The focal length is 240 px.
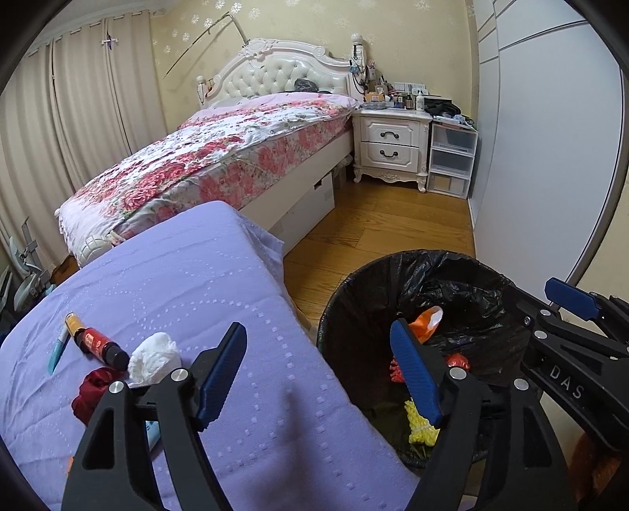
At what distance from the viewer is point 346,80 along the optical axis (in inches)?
59.41

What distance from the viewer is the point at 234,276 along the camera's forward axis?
0.209 meters

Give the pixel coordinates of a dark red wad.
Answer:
(92, 393)

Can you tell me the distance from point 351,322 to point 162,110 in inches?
131.68

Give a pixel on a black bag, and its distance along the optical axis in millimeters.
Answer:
[354, 299], 290 millimeters

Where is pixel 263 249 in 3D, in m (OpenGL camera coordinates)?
(-0.077, 0.021, -0.335)

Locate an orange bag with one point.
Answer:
[427, 320]

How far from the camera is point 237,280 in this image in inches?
8.10

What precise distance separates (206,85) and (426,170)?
250.6 cm

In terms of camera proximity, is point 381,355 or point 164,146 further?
point 164,146

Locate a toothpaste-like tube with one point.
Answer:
[153,431]

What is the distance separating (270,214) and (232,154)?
1.044 feet

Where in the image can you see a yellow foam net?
(421, 427)

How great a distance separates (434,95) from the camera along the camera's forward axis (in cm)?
134.3

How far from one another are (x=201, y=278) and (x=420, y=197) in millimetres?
1609

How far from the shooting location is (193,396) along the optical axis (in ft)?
0.210

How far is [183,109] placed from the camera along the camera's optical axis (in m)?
2.288

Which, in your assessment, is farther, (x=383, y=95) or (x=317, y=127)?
(x=383, y=95)

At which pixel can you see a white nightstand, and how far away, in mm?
(389, 144), 1422 mm

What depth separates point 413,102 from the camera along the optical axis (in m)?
1.360

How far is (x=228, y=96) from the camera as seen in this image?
1.925 m

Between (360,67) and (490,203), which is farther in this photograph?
(360,67)

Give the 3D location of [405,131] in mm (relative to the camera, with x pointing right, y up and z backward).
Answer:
(568, 860, -1325)
